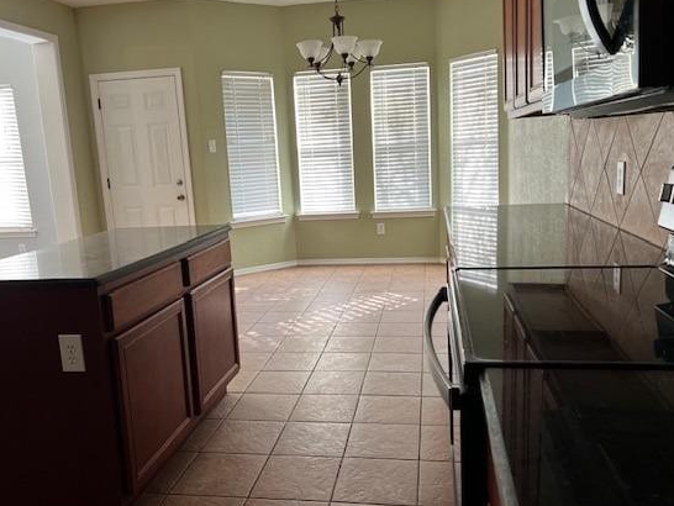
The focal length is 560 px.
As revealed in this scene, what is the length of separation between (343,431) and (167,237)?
1.15 m

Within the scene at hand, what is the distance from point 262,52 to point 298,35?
0.41 m

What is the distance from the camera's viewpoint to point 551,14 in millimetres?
1482

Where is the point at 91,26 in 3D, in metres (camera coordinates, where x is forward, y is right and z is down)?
(5.21, -2.30, -2.13)

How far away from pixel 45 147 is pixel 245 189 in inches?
77.2

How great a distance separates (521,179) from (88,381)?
11.3 feet

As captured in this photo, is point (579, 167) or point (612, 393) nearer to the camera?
point (612, 393)

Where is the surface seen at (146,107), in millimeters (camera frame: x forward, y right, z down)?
(5302, -1815, -1379)

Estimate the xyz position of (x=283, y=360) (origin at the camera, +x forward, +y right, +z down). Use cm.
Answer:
(338, -32, 65)

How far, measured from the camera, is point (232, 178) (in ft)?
18.2

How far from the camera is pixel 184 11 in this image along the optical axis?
16.8 ft

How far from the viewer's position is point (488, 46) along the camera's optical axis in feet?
16.3

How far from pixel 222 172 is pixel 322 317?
2051 mm

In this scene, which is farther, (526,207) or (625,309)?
(526,207)

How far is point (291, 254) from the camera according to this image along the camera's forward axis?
609 cm

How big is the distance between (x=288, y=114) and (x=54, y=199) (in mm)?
2408

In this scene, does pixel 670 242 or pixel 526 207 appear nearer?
pixel 670 242

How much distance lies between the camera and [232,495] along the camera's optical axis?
2.08 metres

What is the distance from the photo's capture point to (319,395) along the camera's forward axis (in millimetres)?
2885

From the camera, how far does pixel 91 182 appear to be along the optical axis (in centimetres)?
544

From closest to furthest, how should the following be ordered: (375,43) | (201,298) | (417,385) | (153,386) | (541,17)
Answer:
1. (541,17)
2. (153,386)
3. (201,298)
4. (417,385)
5. (375,43)

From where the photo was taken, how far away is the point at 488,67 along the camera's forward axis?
5.04m

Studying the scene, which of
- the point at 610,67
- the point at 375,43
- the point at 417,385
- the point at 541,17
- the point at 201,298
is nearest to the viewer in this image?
the point at 610,67
